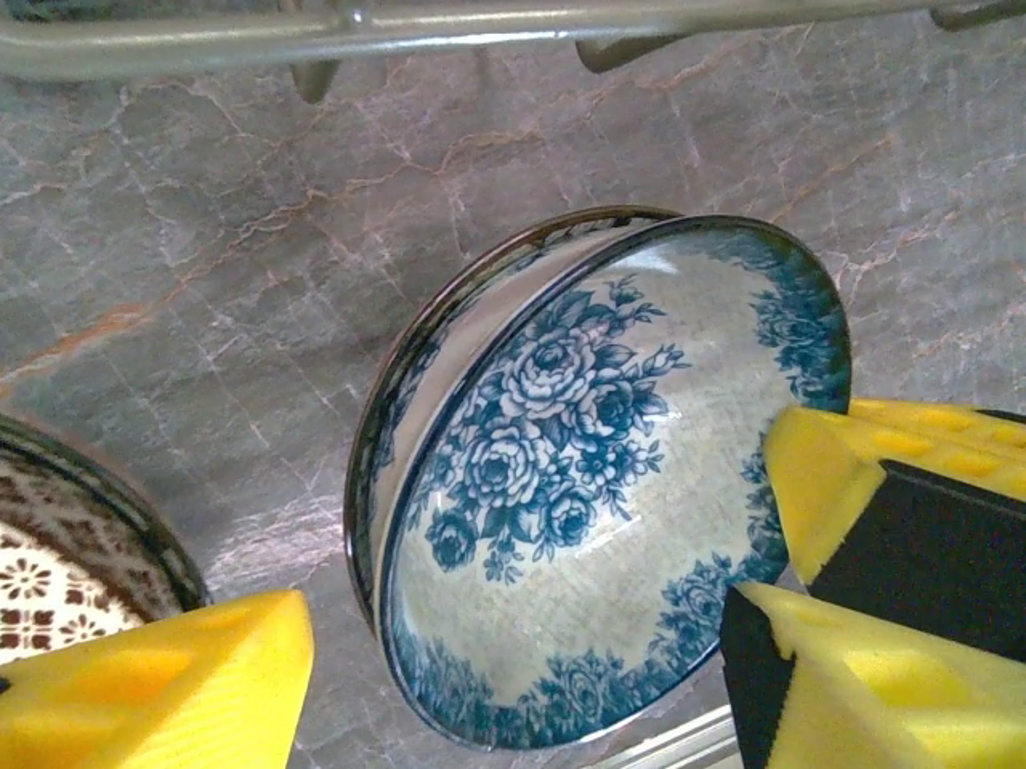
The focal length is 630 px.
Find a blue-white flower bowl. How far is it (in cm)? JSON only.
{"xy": [436, 348], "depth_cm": 10.8}
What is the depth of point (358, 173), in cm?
16.1
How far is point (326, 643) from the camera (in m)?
0.19
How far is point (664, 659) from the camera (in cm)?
15.6
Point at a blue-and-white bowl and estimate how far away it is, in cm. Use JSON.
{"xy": [579, 513], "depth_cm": 17.4}
